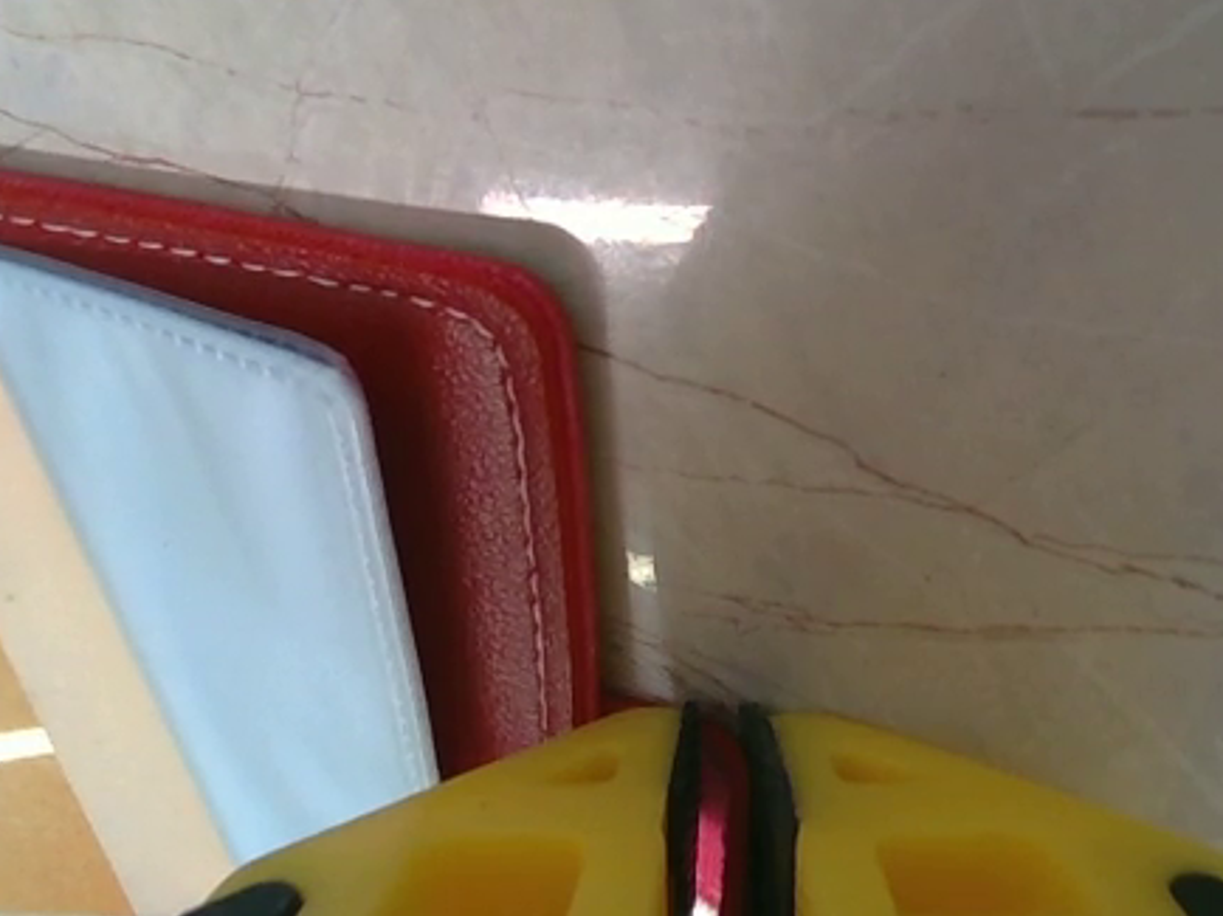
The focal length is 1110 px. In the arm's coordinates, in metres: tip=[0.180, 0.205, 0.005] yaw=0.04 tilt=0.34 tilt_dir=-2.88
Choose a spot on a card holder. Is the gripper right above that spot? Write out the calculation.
Card holder: pixel (494, 511)
Going straight down, the gripper lands at: (728, 762)
Error right in the image ≈ -0.016 m
Error up in the image ≈ 0.027 m
Image right, in the arm's axes = (cos(yaw), sin(yaw)) = (cos(0.04), sin(0.04)) = (0.999, 0.040)
Image up, in the arm's axes = (-sin(yaw), cos(yaw)) = (-0.040, 0.999)
Move = error right × image right + error up × image up = -0.016 × (0.999, 0.040) + 0.027 × (-0.040, 0.999) = (-0.017, 0.026) m
New position = tip + move = (0.180, 0.205) + (-0.017, 0.026) = (0.163, 0.231) m
Distance to move = √((-0.017)² + 0.026²) = 0.031 m
Lined up (within 0.02 m)? 0.031 ≥ 0.02, so no
